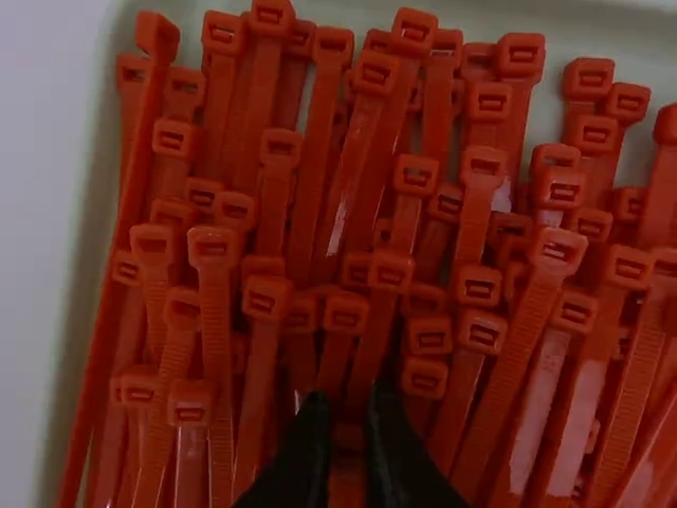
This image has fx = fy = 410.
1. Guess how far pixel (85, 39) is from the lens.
10.4 centimetres
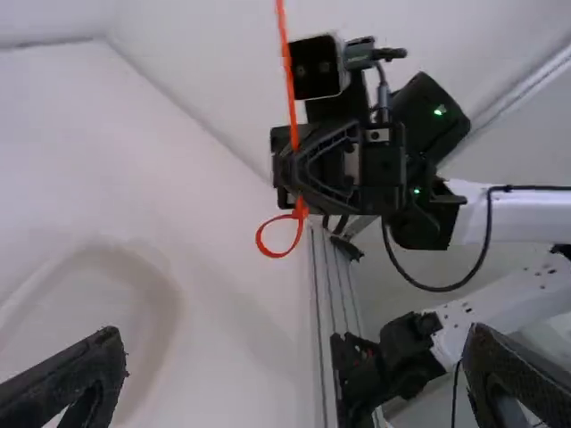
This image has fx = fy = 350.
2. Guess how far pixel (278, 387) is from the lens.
48.9 centimetres
